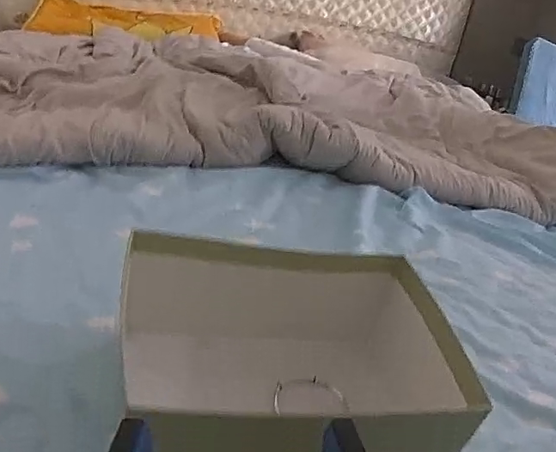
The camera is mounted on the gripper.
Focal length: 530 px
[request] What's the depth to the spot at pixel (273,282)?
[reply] The camera is 43.7 centimetres from the spot at pixel (273,282).
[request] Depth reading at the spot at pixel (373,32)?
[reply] Maybe 183.9 centimetres.
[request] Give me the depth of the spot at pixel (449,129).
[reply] It's roughly 115.5 centimetres from the lens.
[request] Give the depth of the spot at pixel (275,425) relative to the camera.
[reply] Its depth is about 27.5 centimetres.
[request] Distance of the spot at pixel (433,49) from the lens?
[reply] It's about 192.9 centimetres away.
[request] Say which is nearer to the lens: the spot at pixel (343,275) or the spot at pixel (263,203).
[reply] Closer: the spot at pixel (343,275)
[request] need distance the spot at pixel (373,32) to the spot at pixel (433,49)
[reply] Approximately 26.9 centimetres.
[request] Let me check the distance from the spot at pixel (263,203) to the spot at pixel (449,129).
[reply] Around 62.3 centimetres.
